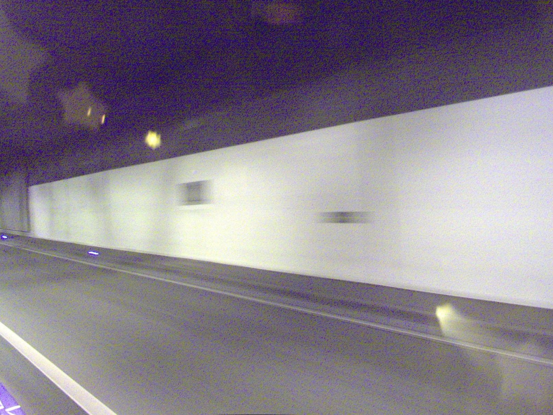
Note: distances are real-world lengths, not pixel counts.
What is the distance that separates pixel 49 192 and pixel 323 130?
15.2 metres

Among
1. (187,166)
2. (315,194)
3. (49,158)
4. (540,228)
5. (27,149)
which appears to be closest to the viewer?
(540,228)

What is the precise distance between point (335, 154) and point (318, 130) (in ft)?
1.93

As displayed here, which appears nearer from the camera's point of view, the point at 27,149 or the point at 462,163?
the point at 462,163

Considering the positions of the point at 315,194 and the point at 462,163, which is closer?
the point at 462,163

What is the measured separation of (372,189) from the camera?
5.84 metres

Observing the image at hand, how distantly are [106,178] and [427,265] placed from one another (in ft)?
35.0

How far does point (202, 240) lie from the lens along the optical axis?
340 inches

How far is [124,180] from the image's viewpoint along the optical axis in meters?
11.0

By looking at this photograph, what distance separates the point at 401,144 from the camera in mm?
5512

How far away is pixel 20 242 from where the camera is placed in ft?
52.7

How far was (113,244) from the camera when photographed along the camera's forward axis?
11.7 meters

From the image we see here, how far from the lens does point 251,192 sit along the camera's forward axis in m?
7.52

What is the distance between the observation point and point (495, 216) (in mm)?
4802

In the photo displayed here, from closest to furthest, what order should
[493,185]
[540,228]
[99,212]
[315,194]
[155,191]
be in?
[540,228] < [493,185] < [315,194] < [155,191] < [99,212]

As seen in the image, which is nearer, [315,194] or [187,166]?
[315,194]

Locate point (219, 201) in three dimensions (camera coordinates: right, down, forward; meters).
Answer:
(-1.36, -0.15, 8.20)

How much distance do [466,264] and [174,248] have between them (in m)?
7.07

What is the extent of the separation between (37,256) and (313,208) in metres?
11.1

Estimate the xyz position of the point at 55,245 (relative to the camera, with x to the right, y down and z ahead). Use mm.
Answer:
(-9619, 1597, 14554)

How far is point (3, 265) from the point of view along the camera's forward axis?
32.1 ft

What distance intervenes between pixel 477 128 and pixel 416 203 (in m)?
1.28

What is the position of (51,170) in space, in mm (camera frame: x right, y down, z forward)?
(-10563, -1682, 15651)
